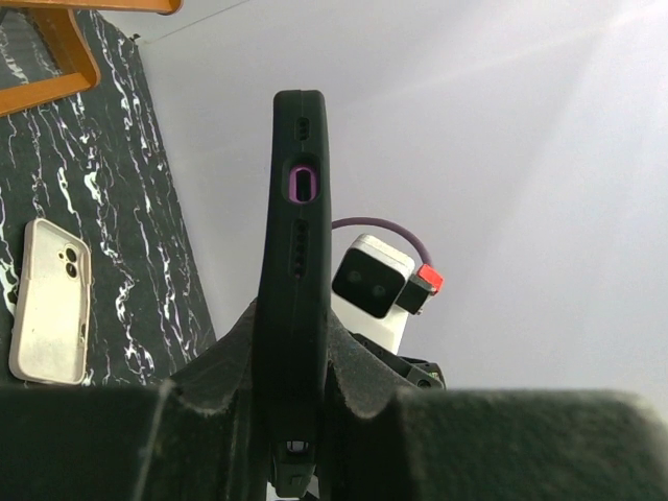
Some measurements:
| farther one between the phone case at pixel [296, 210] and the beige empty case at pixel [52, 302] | the beige empty case |
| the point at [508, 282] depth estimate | 73.7 cm |
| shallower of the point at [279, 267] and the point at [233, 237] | the point at [279, 267] |
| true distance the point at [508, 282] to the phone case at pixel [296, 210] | 71.0 cm |
